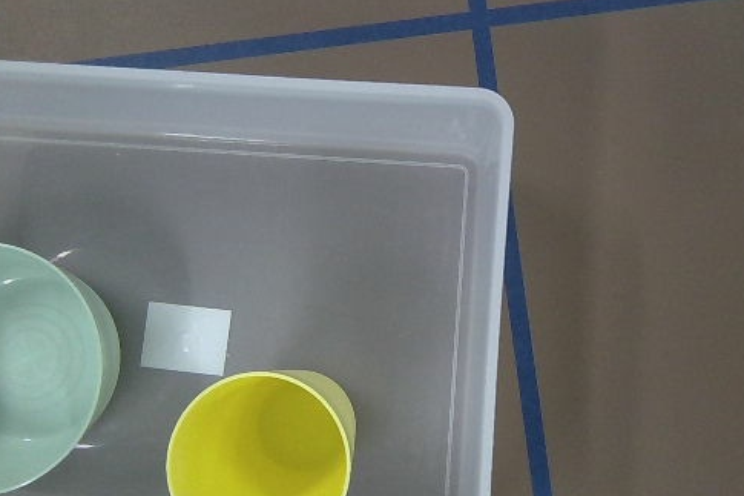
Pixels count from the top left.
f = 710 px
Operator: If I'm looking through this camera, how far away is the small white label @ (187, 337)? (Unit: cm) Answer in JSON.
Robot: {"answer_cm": 38.6}
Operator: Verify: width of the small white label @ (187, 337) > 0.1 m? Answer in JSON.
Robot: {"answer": false}
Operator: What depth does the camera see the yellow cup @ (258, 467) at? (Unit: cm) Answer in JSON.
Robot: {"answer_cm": 36.0}
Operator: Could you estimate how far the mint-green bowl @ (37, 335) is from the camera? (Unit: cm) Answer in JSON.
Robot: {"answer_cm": 38.4}
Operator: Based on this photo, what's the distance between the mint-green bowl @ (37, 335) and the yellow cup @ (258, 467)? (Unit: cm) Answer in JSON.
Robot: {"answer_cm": 14.3}
